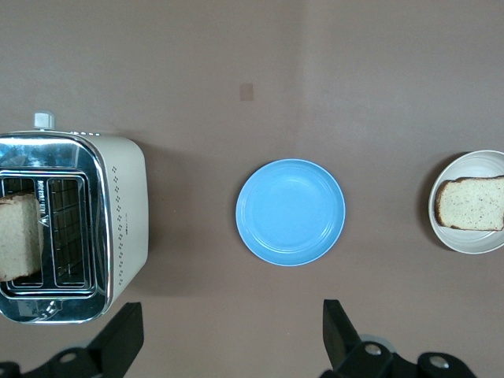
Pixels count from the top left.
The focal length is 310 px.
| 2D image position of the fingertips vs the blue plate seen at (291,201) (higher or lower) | Lower. |
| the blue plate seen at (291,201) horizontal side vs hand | Right. |
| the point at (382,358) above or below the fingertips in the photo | Below. |
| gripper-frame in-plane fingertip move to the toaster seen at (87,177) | Left by 19.2 cm, then up by 6.2 cm. |
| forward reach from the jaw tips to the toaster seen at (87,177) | 20.8 cm. |
